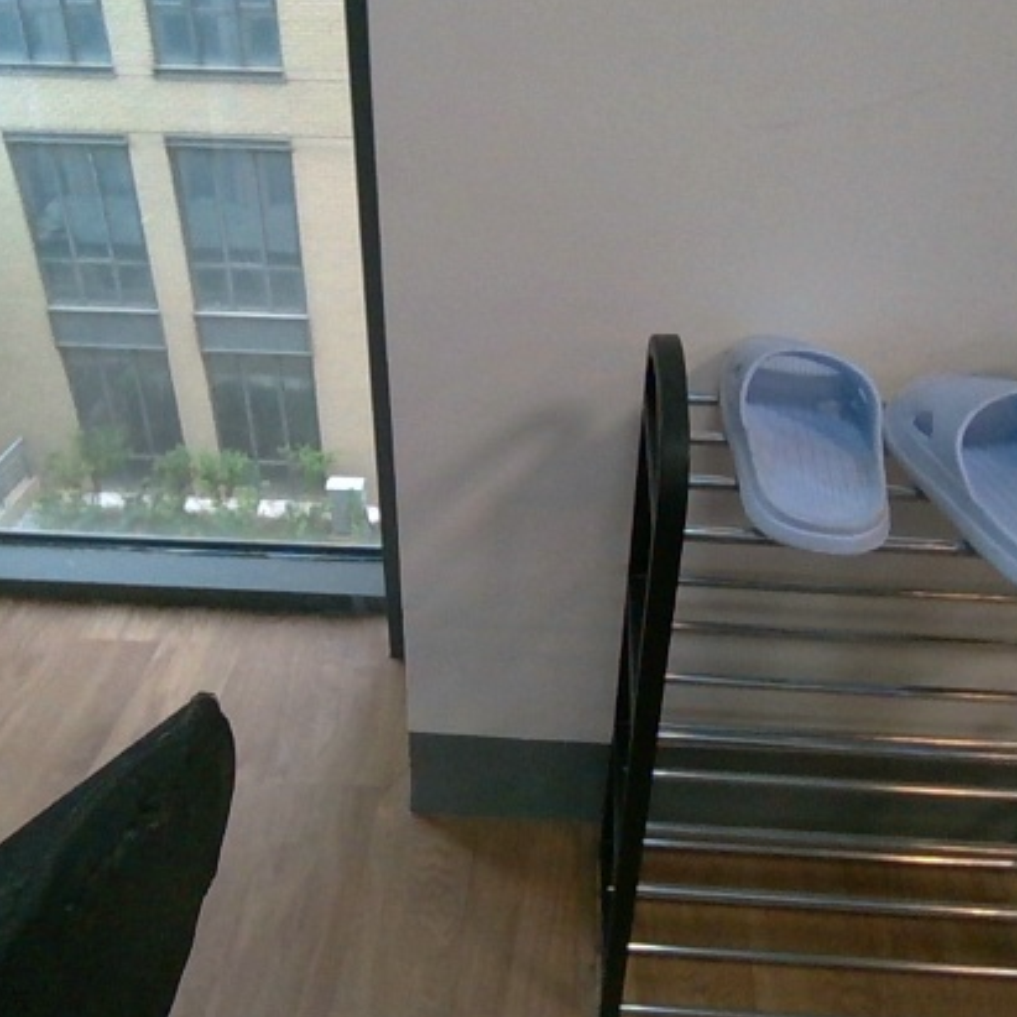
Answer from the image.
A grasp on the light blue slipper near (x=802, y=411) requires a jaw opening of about 9 cm.
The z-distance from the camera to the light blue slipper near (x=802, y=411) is 60 cm.
